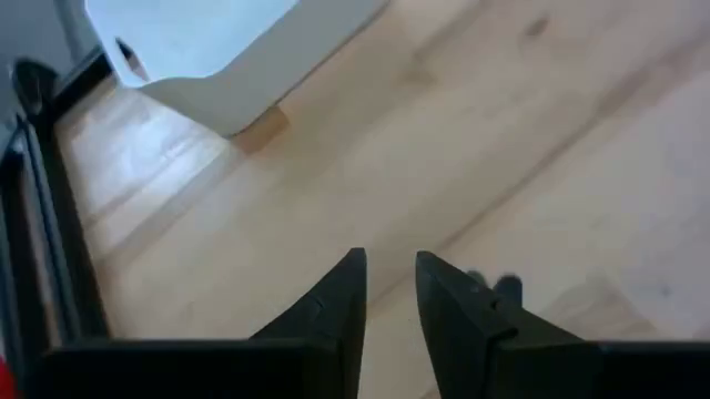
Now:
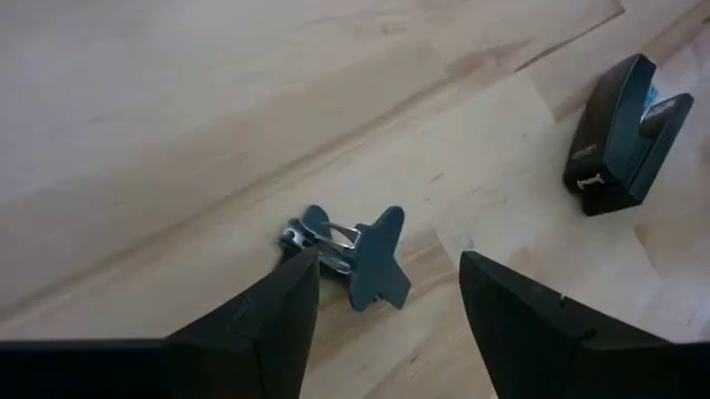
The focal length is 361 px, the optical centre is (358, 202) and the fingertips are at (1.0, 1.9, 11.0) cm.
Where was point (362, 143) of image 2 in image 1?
[520, 199]
